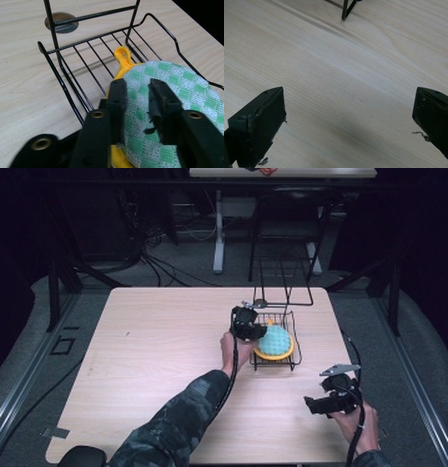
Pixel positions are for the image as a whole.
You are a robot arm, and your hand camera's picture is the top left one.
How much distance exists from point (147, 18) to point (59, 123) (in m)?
0.24

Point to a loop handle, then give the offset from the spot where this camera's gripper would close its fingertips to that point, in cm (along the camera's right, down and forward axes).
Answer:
(124,58), offset (-0.5, -3.5, 5.0)

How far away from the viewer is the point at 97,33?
244mm

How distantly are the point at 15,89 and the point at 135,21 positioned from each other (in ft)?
0.70

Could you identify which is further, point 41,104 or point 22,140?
point 41,104

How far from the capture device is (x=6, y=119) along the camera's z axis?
161 millimetres

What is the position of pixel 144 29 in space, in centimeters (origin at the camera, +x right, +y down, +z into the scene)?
(5.8, -9.6, 26.5)

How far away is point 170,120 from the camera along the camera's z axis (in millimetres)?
72

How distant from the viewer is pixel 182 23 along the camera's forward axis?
0.29 meters

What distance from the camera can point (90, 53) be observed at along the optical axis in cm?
22.0

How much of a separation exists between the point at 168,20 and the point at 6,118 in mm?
300

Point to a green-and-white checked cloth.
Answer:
(185, 87)

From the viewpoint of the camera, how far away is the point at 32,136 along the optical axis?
156 mm

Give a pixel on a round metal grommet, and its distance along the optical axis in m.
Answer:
(69,28), 0.240 m

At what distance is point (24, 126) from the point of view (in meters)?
0.16

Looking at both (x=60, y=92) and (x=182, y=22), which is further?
(x=182, y=22)

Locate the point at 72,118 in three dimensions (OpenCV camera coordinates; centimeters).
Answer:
(-4.3, 3.8, 17.0)

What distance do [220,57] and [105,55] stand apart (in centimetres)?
20.7

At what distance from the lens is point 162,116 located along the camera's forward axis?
0.07 metres

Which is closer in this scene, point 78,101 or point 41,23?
point 78,101

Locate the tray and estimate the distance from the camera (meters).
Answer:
(63, 84), 0.126 meters
